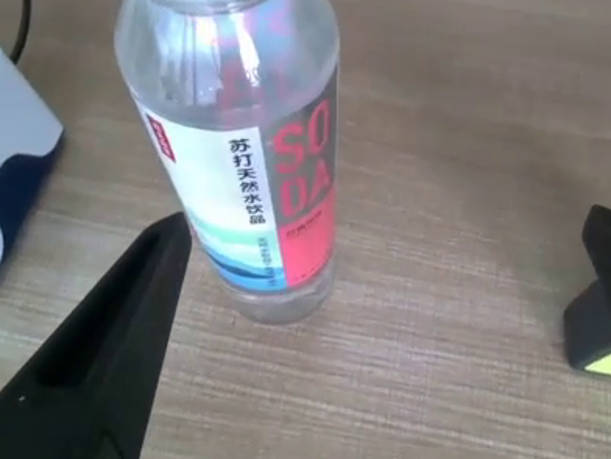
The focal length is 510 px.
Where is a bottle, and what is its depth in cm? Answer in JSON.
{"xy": [245, 145], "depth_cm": 12.4}
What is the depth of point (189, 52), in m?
0.103
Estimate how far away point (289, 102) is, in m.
0.117
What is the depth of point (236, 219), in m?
0.154
